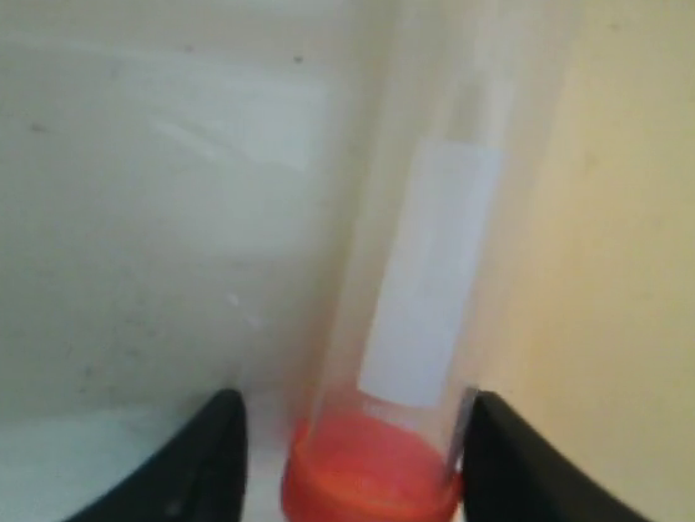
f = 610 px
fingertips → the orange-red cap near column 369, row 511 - 2.2 cm
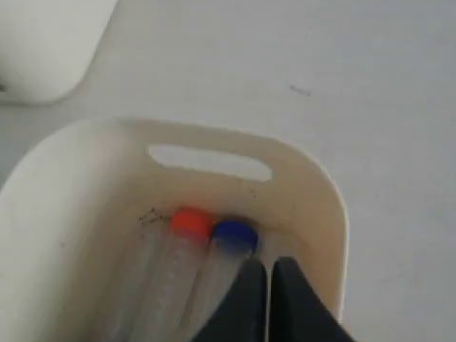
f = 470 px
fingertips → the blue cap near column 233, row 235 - 22.7 cm
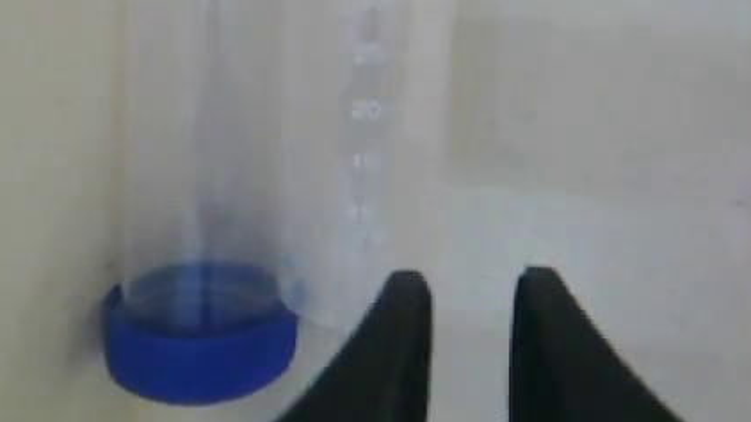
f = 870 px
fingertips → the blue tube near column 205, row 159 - 7.9 cm
